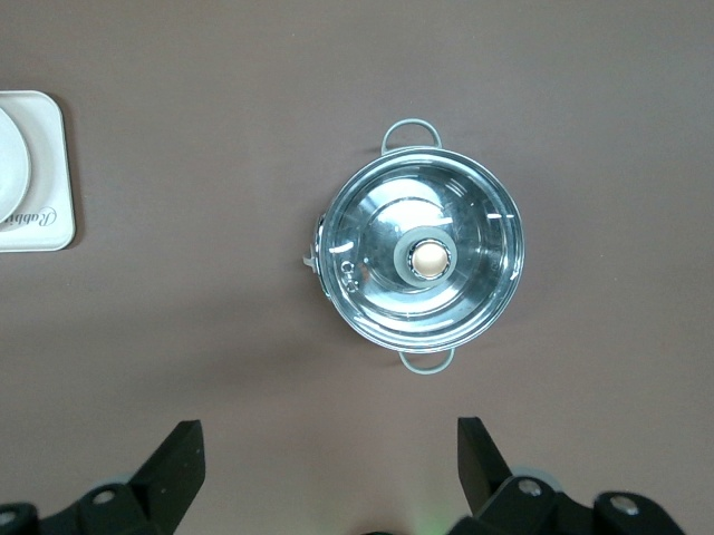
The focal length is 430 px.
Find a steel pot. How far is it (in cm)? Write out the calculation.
Pixel: (415, 256)
Edge pixels: (357, 331), (486, 170)
Size in the image = sqrt((486 - 357)^2 + (331 - 170)^2) = 206 px
True size ≈ 24.0 cm
Depth = focal length * true size / size in the image = 430 * 24.0 / 206 = 50.1 cm
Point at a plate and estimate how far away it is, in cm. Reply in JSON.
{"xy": [13, 149], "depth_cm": 59.9}
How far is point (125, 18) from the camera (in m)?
0.587
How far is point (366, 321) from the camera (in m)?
0.526
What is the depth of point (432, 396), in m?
0.670
